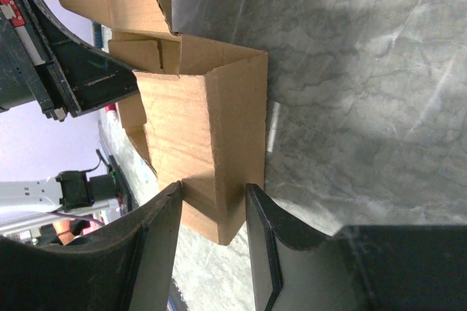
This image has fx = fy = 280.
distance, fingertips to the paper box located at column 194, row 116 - 4.4 centimeters
